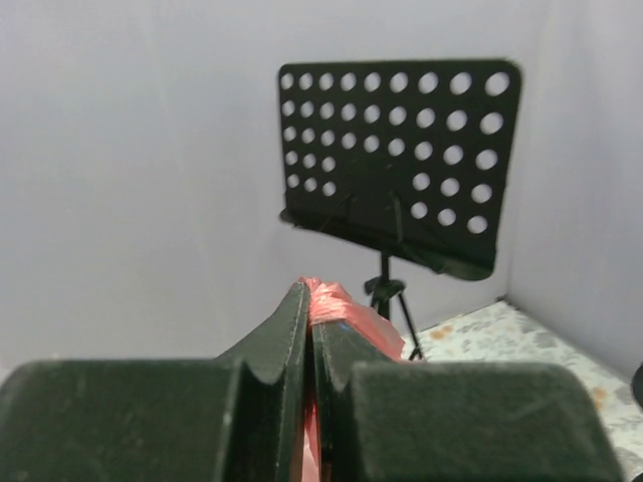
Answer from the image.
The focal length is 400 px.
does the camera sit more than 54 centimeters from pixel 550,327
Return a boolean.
true
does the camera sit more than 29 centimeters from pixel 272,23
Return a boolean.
true
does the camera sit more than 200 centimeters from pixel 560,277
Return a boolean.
false
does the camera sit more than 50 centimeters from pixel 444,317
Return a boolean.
true
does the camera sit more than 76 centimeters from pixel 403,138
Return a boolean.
false
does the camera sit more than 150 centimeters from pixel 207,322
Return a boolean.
false
